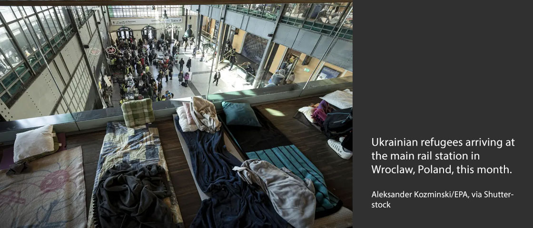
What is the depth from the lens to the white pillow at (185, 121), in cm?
272.5
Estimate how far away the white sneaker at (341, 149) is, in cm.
290.2
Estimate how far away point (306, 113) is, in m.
3.545
